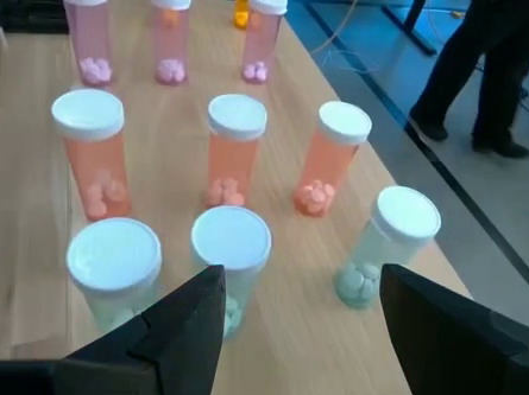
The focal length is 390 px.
Operator: Align with the orange bottle at (342, 131): left or right?
Robot: right
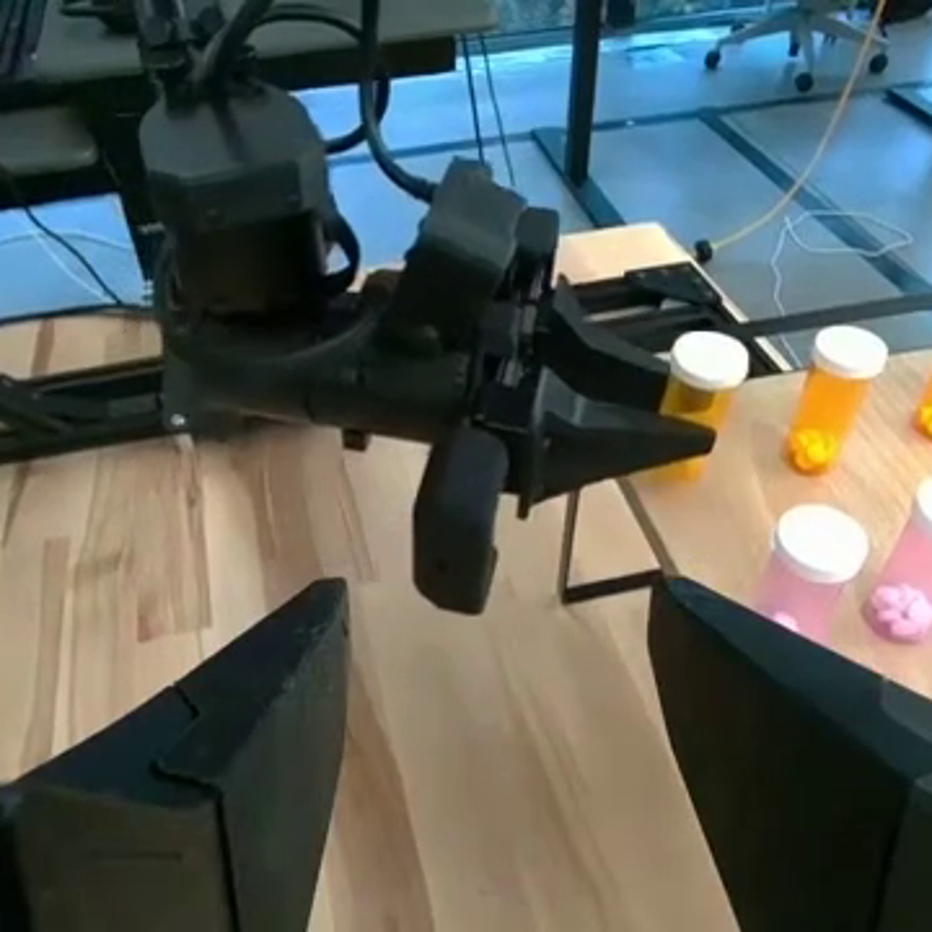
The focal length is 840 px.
Operator: Align with the white cap at (821, 542): left or right?
Robot: right
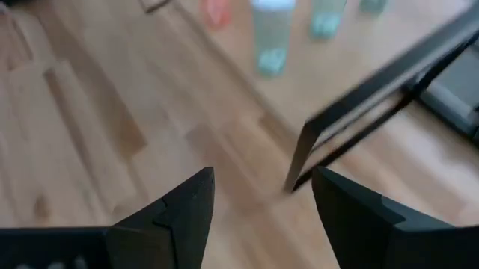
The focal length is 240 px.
Operator: Align with the teal bottle at (323, 26): left or right?
Robot: right
